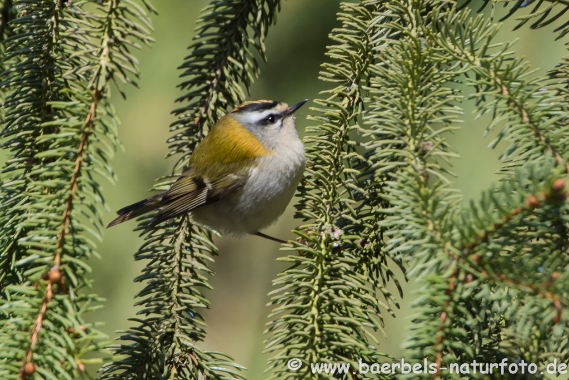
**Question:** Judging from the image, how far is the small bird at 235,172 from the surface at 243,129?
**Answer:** 0.7 in

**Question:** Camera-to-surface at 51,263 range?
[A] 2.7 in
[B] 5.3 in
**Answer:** B

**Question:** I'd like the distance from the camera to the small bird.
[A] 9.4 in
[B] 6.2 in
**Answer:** A

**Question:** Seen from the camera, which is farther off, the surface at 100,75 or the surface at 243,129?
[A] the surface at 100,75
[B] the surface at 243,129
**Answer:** B

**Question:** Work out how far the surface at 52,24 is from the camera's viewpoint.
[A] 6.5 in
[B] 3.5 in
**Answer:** A

